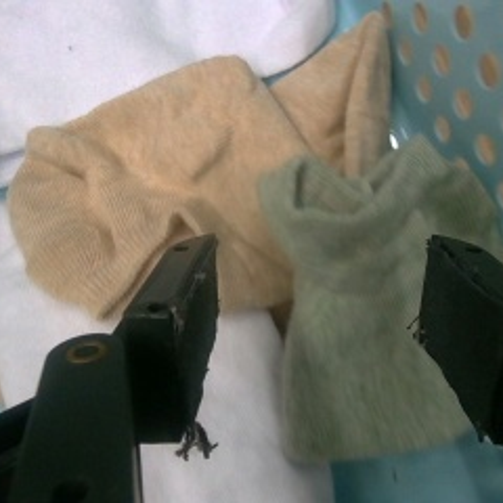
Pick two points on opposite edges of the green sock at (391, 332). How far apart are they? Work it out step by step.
True size ~ 7.6 cm
Edge pixels: (376, 166), (403, 452)
Size in the image = sqrt((403 - 376)**2 + (452 - 166)**2) = 287 px
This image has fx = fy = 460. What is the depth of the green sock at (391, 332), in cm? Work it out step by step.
Depth = focal length * true size / size in the image = 460 * 7.6 / 287 = 12.2 cm
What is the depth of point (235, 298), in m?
0.134
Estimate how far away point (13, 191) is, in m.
0.148
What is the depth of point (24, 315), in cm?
13.4
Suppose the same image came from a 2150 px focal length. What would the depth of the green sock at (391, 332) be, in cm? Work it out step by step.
Depth = focal length * true size / size in the image = 2150 * 7.6 / 287 = 56.9 cm
